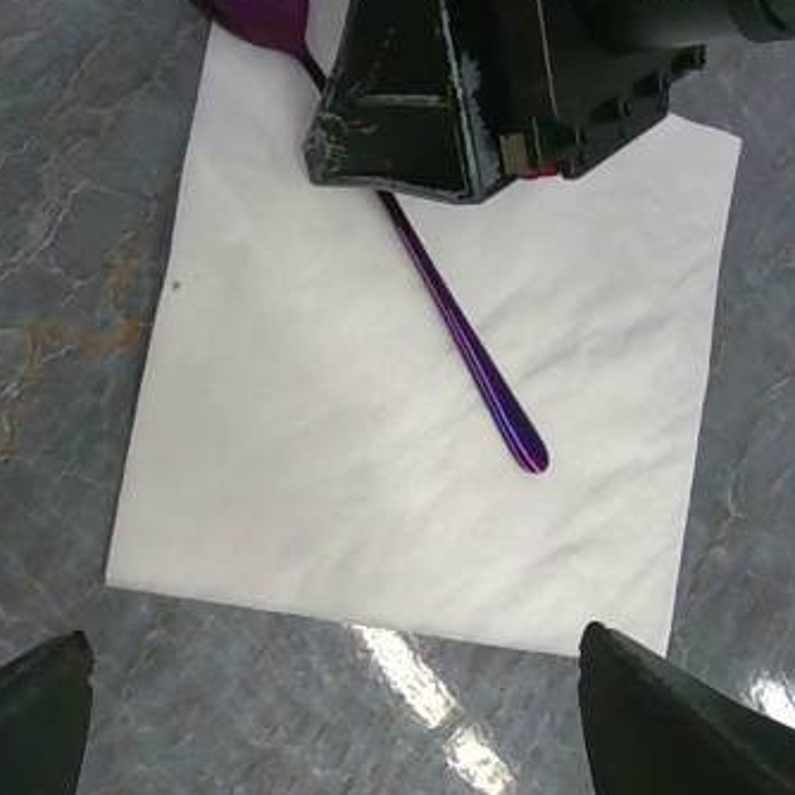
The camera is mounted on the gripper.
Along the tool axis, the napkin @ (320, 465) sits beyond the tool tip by 0.124 m.
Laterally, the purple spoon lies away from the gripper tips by 0.023 m left.
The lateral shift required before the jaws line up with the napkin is 0.005 m left.
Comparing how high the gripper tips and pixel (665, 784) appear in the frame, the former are higher.
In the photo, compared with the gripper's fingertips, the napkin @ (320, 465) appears higher.
